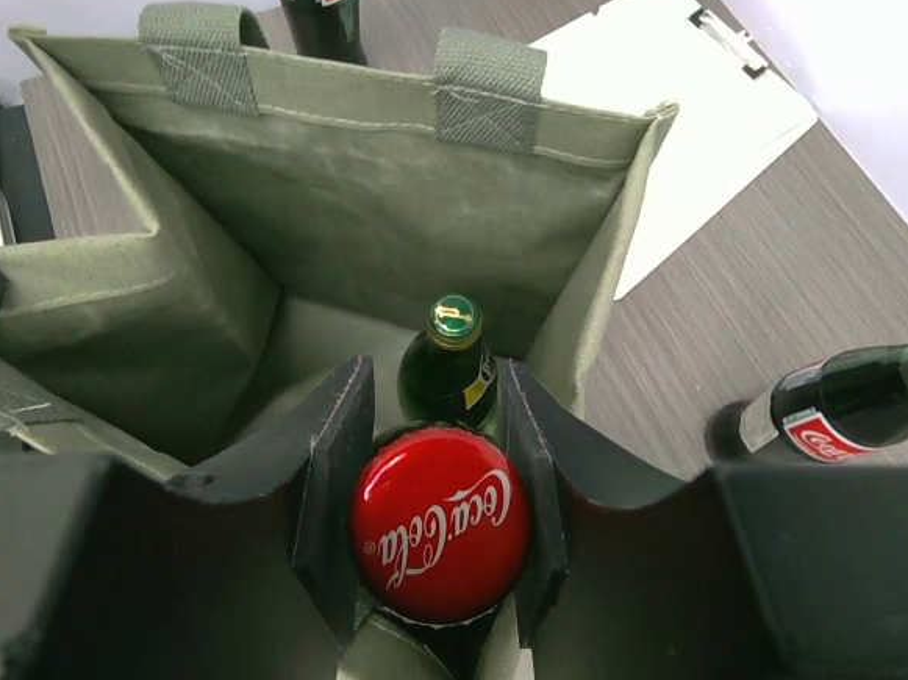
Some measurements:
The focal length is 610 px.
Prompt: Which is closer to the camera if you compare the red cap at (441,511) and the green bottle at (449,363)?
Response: the red cap

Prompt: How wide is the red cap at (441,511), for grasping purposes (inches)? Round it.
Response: 1 inch

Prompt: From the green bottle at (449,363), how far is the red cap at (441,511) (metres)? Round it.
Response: 0.24 metres

